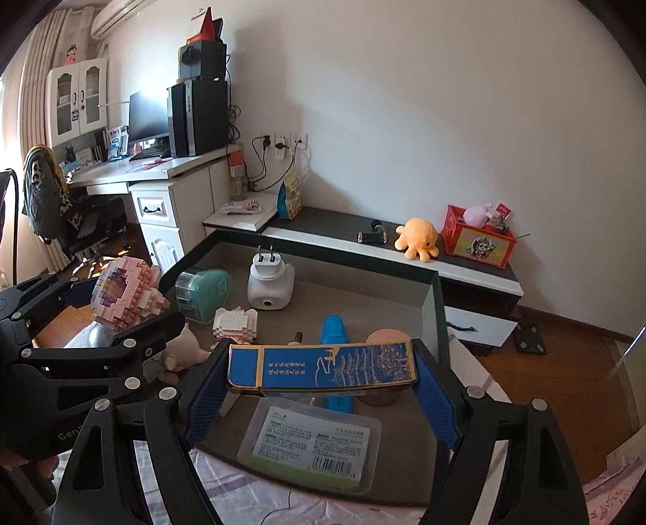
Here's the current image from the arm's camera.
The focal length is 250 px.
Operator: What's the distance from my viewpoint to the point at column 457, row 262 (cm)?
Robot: Looks like 99.1 centimeters.
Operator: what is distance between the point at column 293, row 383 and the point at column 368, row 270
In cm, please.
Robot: They're about 21.2 centimeters apart.
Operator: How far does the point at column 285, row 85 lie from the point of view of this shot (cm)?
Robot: That's 101.5 centimeters.
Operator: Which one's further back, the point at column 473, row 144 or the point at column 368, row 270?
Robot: Looks like the point at column 473, row 144.
